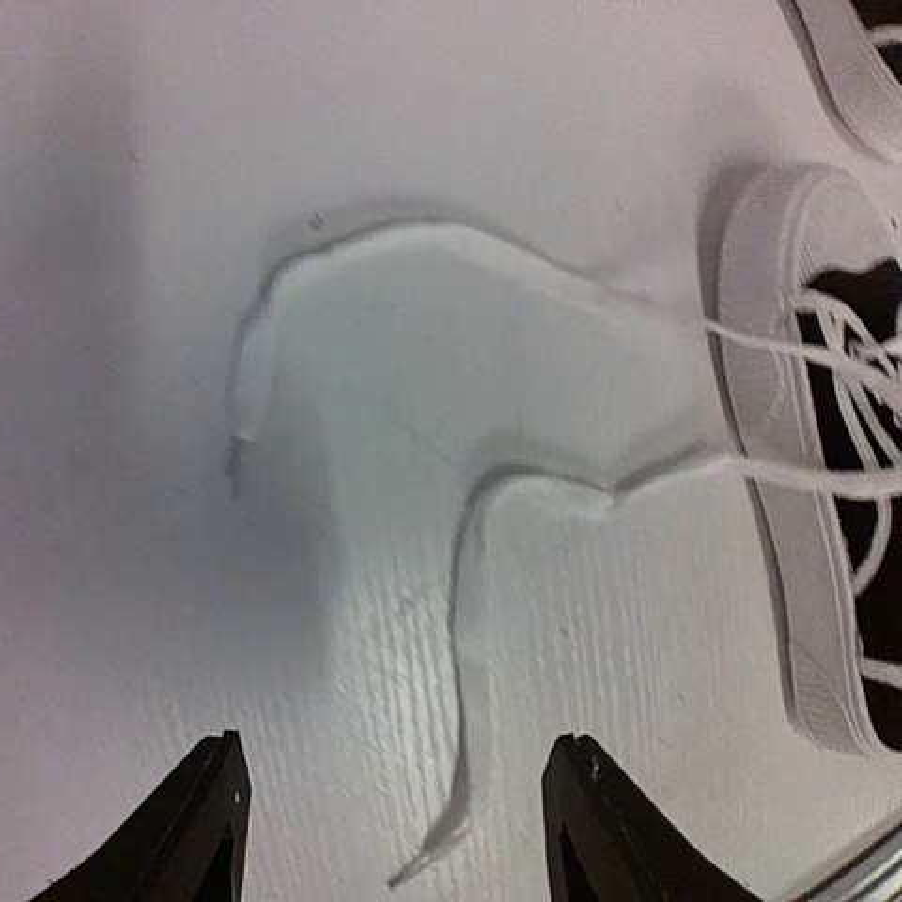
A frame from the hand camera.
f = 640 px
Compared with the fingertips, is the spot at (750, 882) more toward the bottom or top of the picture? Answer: Bottom.
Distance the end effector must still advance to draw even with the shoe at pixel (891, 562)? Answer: 3.0in.
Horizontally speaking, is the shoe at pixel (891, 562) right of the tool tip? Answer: Yep.
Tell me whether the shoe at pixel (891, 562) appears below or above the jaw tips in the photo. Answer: Above.
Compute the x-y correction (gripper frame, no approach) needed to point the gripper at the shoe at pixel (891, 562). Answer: 6.5in right, then 1.0in down.
